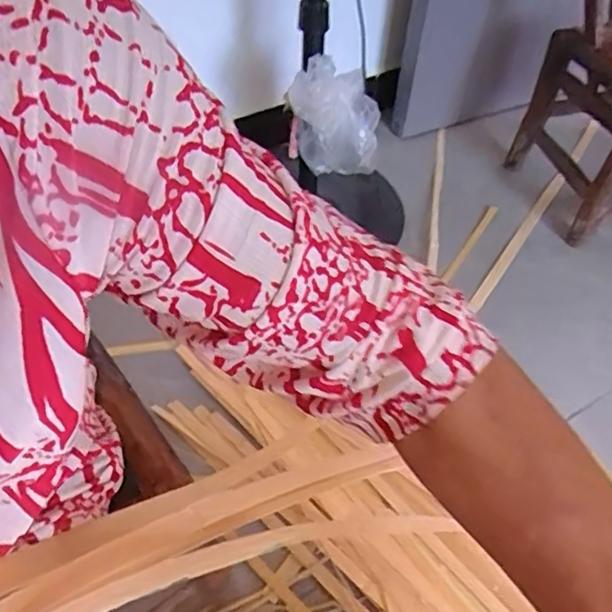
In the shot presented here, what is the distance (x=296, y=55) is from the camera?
37.74 inches

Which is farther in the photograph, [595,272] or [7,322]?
[595,272]

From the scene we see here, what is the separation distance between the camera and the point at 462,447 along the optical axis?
25.9 centimetres

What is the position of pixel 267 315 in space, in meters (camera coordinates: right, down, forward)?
(-0.015, 0.004, 0.240)

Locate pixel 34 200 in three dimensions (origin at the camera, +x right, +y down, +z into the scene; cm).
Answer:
(-8.3, -3.3, 18.5)

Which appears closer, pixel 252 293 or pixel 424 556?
pixel 252 293

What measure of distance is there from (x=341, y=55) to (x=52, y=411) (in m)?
0.857

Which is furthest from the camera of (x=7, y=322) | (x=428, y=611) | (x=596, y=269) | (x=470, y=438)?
(x=596, y=269)

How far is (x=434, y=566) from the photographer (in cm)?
75.9

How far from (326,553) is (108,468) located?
47.4 cm

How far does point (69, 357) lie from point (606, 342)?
52.94 inches

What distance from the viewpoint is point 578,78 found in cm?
118.7

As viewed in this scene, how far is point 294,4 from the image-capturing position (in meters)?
0.927

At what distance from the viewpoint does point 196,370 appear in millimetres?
932

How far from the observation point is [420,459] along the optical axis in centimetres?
28.5

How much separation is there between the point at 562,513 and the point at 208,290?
0.548ft

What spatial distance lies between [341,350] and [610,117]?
109.1 cm

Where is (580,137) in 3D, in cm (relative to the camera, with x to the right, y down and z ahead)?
(58.1, -35.6, 127.6)

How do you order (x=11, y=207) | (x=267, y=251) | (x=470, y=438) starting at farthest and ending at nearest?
(x=470, y=438) → (x=267, y=251) → (x=11, y=207)

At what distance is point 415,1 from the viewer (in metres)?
1.212

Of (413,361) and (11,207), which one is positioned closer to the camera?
(11,207)

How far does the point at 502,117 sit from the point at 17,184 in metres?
1.637

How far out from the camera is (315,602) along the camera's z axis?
739 mm
